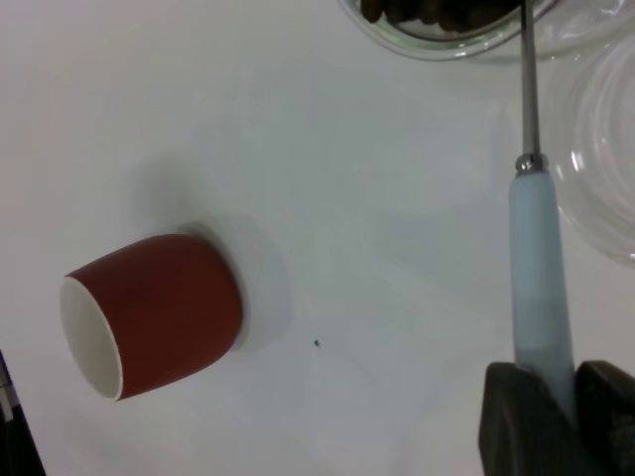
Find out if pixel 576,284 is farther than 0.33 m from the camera nope
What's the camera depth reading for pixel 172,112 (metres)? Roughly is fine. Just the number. 0.38
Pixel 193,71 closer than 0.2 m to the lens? nope
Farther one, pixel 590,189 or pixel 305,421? pixel 305,421
